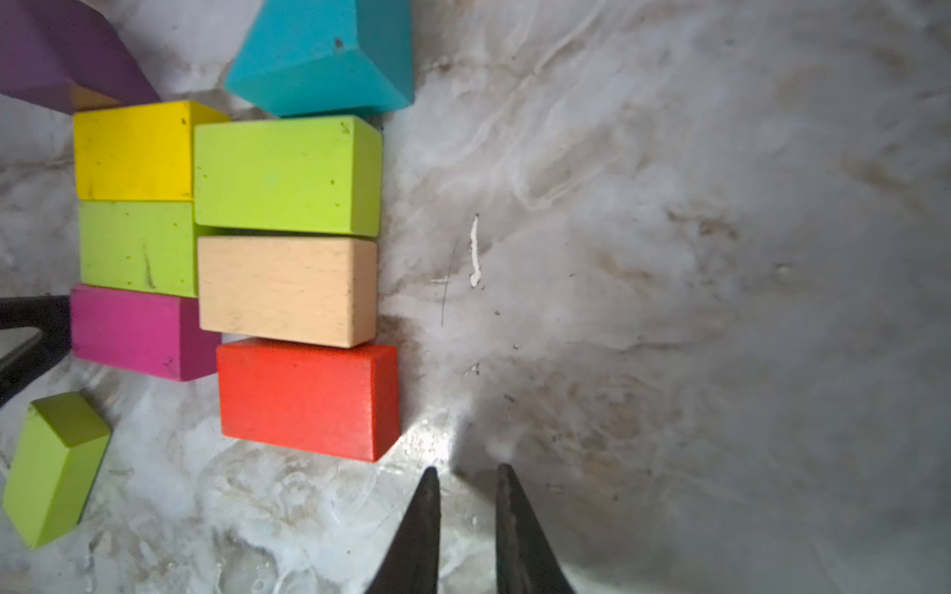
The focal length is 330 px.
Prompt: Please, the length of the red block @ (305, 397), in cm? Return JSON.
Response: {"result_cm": 6.0}

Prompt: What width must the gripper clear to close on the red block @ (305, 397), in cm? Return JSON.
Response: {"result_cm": 3.0}

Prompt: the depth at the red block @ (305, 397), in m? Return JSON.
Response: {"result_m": 0.100}

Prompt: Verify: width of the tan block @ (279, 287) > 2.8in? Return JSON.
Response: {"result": false}

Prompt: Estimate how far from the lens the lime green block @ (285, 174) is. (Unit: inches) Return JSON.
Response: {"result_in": 3.8}

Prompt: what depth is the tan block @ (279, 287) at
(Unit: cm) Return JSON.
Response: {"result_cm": 10.1}

